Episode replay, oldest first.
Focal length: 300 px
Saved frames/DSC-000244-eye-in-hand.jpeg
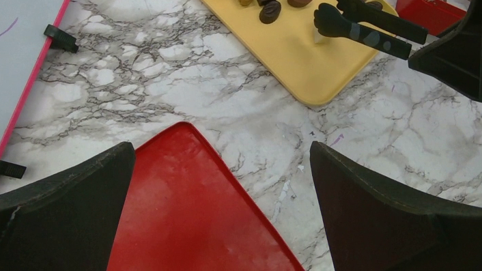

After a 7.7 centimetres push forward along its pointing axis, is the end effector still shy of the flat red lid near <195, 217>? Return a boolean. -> false
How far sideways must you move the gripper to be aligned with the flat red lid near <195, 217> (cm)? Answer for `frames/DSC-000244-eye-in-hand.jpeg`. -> 3.6 centimetres to the left
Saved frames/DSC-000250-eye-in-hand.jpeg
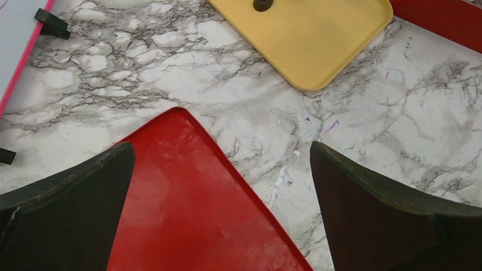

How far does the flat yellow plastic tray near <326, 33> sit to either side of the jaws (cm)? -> 13.8 centimetres to the right
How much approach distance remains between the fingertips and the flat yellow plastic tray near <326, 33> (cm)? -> about 27.1 centimetres
